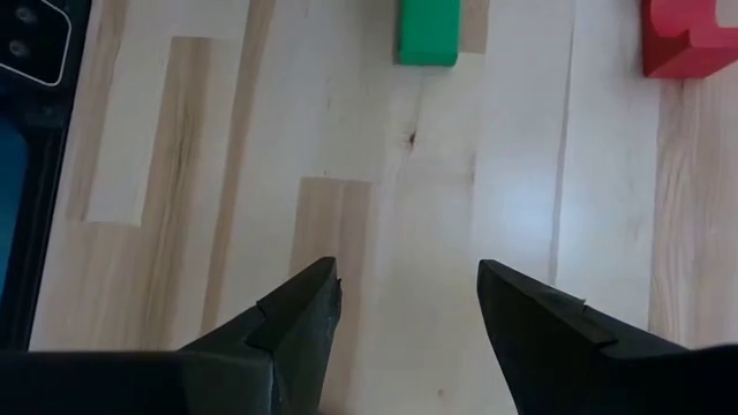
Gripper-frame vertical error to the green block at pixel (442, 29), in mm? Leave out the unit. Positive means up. 74
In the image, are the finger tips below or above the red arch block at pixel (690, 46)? Below.
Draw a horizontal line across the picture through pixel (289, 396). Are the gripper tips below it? No.
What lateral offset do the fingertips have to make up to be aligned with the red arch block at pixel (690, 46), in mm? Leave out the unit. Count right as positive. 123
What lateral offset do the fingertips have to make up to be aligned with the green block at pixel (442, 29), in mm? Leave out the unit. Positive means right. 22
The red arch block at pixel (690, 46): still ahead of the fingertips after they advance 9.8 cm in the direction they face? No.
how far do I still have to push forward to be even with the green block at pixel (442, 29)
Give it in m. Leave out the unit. 0.109
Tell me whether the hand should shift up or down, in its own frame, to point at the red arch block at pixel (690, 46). up
